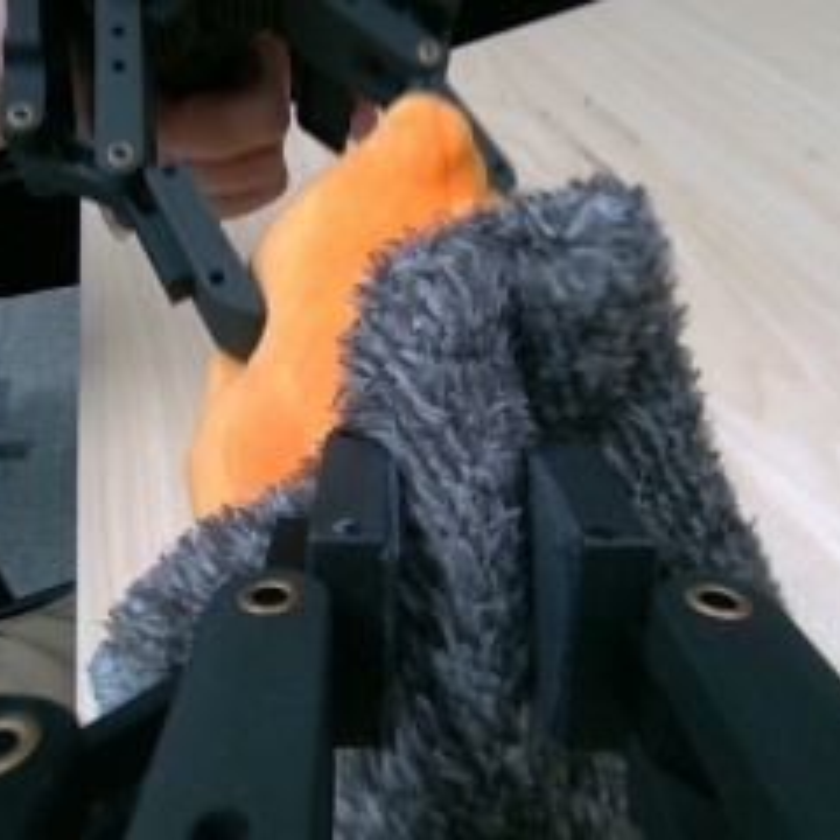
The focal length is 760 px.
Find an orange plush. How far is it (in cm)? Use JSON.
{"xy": [407, 183], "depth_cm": 13.7}
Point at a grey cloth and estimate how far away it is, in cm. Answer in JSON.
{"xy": [512, 344], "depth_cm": 8.4}
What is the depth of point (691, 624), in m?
0.063
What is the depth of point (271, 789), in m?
0.047
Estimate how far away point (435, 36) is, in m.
0.182
